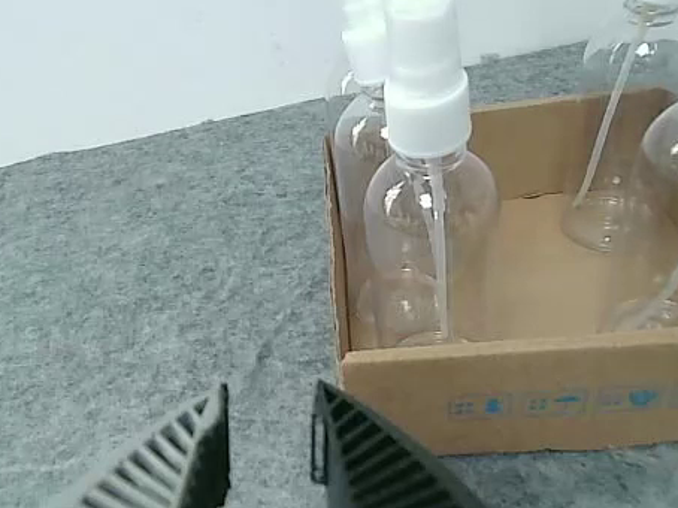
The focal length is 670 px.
Question: Who's farther from the camera here, pixel x=553, y=168 or the pale wall at x=48, y=29?
(A) pixel x=553, y=168
(B) the pale wall at x=48, y=29
Answer: (B)

Question: Who's farther from the camera here, pixel x=127, y=350 or pixel x=139, y=102?
(A) pixel x=139, y=102
(B) pixel x=127, y=350
Answer: (A)

Question: Who's farther from the camera here, pixel x=212, y=280 or pixel x=315, y=54?
(A) pixel x=212, y=280
(B) pixel x=315, y=54
Answer: (B)

Question: Who's farther from the camera here, pixel x=100, y=420 or pixel x=545, y=181?
(A) pixel x=545, y=181
(B) pixel x=100, y=420
Answer: (A)

